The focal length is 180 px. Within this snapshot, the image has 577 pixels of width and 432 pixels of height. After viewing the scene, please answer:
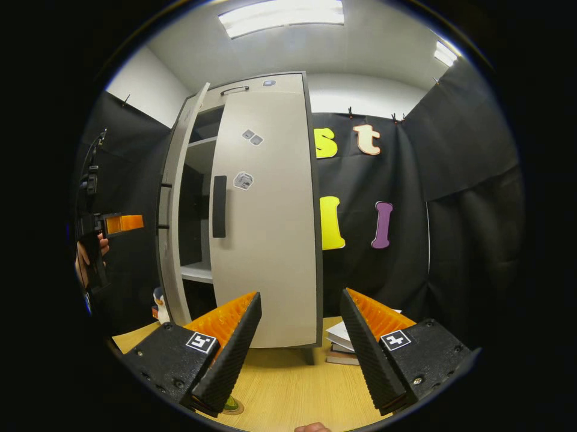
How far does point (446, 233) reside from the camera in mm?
649

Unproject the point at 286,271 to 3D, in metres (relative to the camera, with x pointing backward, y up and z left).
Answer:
(-0.368, -0.132, 0.005)

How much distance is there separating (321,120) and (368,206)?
0.605 m

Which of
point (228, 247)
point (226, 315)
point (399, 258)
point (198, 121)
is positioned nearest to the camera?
point (226, 315)

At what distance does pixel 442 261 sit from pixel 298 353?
873 mm

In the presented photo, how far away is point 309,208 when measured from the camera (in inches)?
15.32

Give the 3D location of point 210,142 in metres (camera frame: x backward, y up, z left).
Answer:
(-0.477, 0.264, 0.243)

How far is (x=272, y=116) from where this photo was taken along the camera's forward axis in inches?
16.18

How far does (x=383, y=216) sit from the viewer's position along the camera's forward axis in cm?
82.1

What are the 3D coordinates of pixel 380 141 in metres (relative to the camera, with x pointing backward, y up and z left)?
(-0.853, 0.504, -0.519)

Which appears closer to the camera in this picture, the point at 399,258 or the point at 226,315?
the point at 226,315

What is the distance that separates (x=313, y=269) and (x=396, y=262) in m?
0.681

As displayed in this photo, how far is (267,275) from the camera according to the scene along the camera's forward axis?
36.4cm

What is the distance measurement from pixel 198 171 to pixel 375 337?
2.771ft

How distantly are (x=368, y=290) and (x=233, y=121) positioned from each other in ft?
3.259

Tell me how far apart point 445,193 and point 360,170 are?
492mm

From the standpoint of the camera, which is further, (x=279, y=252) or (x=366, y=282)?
(x=366, y=282)

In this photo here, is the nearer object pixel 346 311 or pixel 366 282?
pixel 346 311

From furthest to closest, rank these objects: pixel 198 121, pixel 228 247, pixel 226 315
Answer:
pixel 198 121
pixel 228 247
pixel 226 315

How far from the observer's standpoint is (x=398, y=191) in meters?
0.832

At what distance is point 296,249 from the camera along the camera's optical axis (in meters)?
0.376

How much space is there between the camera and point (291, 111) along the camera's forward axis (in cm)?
41.6

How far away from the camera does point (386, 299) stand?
779mm
